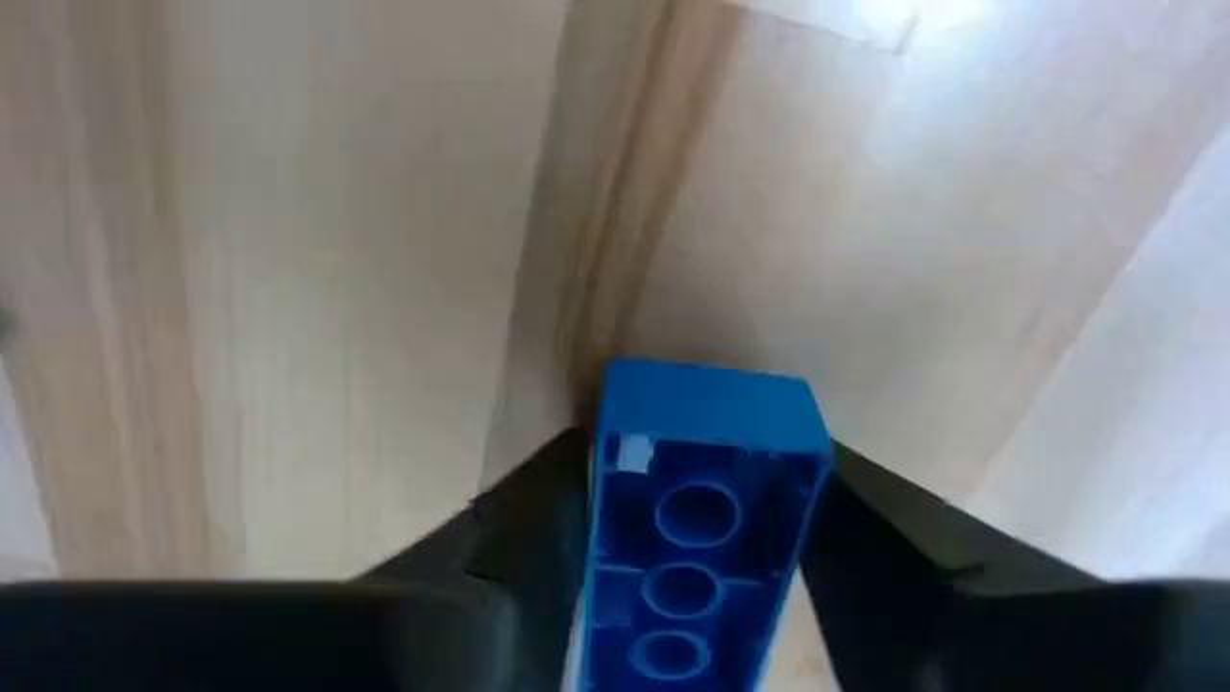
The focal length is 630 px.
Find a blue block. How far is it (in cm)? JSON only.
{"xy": [712, 441], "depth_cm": 8.2}
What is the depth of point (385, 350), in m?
0.107
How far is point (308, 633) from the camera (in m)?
0.036
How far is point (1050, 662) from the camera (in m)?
0.045
